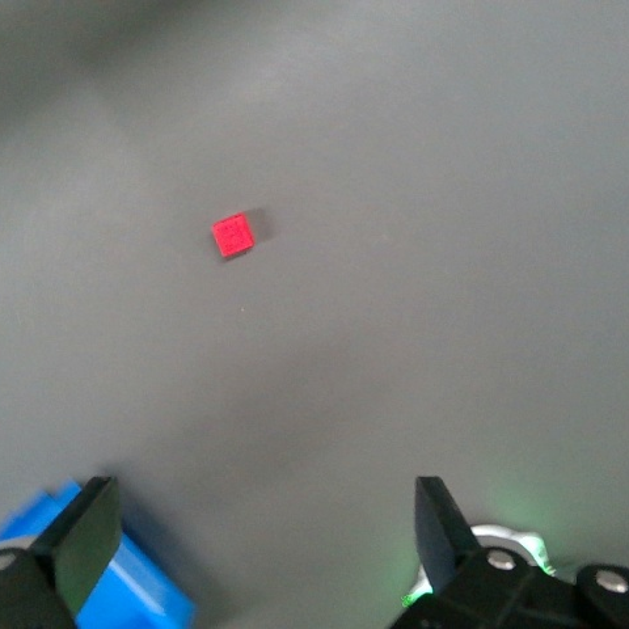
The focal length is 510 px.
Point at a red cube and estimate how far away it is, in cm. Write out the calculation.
Position in the image: (232, 232)
Edges: (226, 217), (240, 251)
Size in the image = √((240 − 226)² + (251 − 217)²) = 37 px
Physical size ≈ 4.0 cm
Distance from the camera = focal length × physical size ÷ size in the image = 510 × 4.0 ÷ 37 = 55.1 cm
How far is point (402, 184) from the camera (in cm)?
58.1
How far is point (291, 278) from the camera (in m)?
0.611
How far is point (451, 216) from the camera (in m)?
0.594
